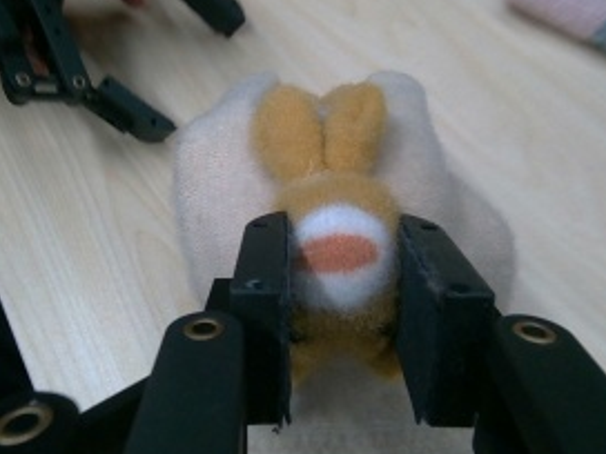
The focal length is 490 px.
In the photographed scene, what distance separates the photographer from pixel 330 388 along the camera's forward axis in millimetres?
190

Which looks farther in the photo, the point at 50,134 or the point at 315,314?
the point at 50,134

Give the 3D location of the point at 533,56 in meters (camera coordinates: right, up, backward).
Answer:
(0.123, 0.091, -0.257)

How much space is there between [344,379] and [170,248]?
97 millimetres

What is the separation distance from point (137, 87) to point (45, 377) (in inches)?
6.21

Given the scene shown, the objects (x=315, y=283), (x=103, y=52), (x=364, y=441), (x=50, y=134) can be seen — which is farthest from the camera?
(x=103, y=52)

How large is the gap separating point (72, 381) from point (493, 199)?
19.8 centimetres

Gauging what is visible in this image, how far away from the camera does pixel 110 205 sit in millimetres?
235

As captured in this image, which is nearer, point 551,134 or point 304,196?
point 304,196

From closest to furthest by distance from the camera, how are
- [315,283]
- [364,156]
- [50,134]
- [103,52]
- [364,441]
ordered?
[315,283] → [364,156] → [364,441] → [50,134] → [103,52]

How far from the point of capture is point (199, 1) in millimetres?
264

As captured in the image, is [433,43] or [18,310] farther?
[433,43]

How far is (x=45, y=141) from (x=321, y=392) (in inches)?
7.68

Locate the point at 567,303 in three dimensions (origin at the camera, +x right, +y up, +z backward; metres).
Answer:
(0.107, -0.031, -0.199)

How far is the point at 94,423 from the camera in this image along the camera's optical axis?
0.062 meters

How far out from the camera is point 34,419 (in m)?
0.057

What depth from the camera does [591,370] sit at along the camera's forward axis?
6.3cm

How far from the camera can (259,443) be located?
0.601 ft

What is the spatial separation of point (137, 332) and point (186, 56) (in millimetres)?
160

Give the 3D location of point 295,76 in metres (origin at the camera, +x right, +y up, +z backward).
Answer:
(-0.004, 0.082, -0.263)

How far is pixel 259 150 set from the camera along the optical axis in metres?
0.135

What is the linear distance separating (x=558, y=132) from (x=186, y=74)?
19.7 centimetres

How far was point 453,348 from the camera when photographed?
0.076m
